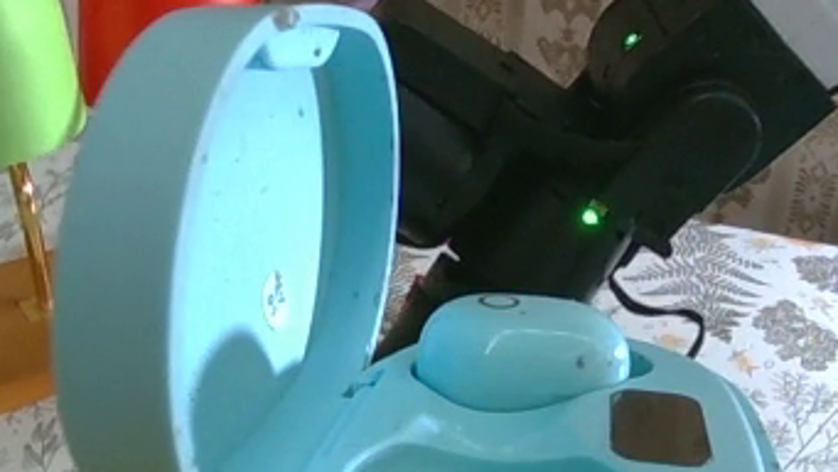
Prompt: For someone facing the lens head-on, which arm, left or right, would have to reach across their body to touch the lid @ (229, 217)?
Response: Left

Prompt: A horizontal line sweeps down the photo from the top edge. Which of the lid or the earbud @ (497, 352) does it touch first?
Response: The lid

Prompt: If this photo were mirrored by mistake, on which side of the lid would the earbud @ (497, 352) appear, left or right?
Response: Left

